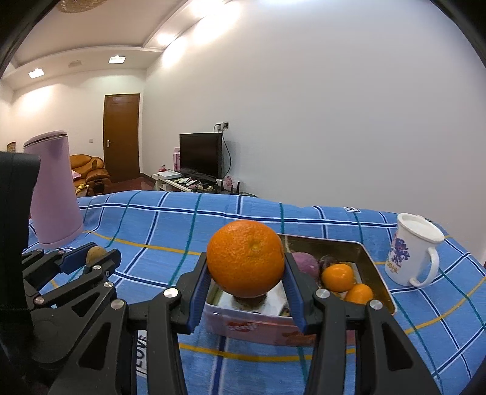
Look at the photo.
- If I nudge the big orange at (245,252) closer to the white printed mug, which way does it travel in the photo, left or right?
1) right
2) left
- 1
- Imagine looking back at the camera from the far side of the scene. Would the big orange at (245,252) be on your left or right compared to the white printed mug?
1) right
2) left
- 1
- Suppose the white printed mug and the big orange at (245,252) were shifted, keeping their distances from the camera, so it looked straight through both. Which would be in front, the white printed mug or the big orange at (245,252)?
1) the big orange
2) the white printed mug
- 1
